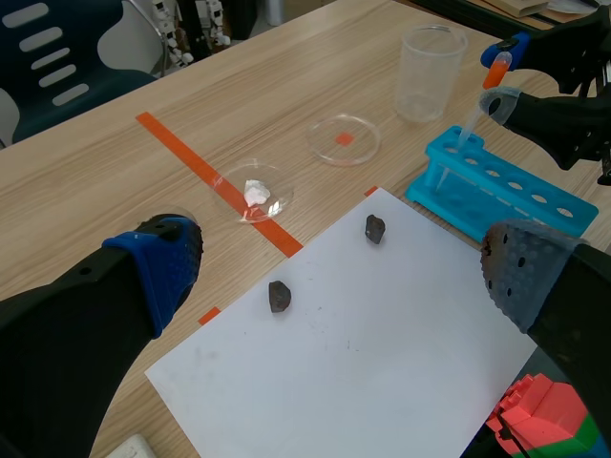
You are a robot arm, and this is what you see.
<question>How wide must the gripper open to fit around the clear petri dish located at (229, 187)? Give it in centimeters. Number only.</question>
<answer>8.9</answer>
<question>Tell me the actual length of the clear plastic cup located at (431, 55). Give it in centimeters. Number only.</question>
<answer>11.4</answer>
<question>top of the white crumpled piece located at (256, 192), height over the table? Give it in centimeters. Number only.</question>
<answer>1.5</answer>
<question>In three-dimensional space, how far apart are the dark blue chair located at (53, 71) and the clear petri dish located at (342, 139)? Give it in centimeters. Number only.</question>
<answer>95.6</answer>
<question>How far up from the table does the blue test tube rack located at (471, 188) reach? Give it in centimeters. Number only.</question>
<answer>7.4</answer>
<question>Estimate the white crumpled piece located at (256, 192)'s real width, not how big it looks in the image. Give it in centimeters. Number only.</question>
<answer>2.7</answer>
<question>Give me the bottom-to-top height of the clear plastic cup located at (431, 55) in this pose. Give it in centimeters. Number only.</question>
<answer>9.7</answer>
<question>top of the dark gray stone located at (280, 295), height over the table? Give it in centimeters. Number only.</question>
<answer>2.0</answer>
